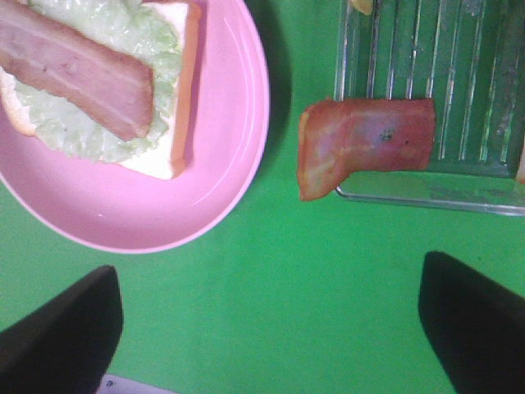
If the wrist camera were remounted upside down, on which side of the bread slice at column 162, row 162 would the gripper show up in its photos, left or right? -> Left
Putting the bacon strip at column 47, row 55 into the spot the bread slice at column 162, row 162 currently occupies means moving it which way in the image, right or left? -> Right
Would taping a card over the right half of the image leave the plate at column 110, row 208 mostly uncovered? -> Yes
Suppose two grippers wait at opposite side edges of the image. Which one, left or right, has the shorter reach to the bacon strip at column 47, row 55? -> Left
